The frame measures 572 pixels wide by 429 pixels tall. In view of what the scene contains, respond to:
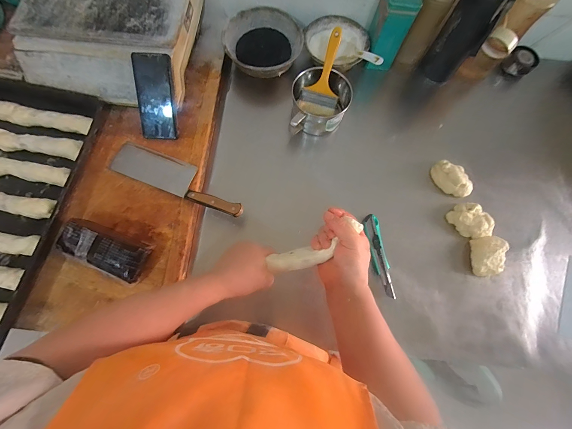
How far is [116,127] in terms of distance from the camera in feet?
1.95

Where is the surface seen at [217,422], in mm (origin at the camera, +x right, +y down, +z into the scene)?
(-47, 144, 183)

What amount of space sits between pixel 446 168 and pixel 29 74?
3.059ft

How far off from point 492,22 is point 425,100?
0.23 m

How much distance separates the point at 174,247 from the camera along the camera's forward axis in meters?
0.52

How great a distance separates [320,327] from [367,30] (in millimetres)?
716

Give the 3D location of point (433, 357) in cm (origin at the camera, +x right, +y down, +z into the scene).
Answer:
(29.3, 28.5, 52.6)

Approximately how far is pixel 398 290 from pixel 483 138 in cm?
46.0

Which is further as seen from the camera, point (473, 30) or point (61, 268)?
point (473, 30)

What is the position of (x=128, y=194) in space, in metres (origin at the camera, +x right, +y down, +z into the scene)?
(-0.324, -0.040, 0.543)

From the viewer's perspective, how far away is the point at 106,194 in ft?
1.78

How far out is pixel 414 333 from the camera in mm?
528

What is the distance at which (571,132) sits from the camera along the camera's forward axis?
0.67 metres

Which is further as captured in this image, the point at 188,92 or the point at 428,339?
the point at 188,92

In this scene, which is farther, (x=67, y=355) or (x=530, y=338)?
(x=530, y=338)

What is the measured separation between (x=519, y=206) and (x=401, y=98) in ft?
1.32

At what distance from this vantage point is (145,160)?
564 millimetres

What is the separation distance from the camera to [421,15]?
0.58 metres

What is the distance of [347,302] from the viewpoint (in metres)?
0.36

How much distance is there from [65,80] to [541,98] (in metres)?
1.17

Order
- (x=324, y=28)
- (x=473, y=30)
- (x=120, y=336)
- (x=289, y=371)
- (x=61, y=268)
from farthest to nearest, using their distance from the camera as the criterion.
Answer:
(x=324, y=28) > (x=473, y=30) > (x=61, y=268) > (x=120, y=336) > (x=289, y=371)

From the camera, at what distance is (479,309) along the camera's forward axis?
1.785ft

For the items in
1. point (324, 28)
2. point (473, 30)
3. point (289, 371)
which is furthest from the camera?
point (324, 28)
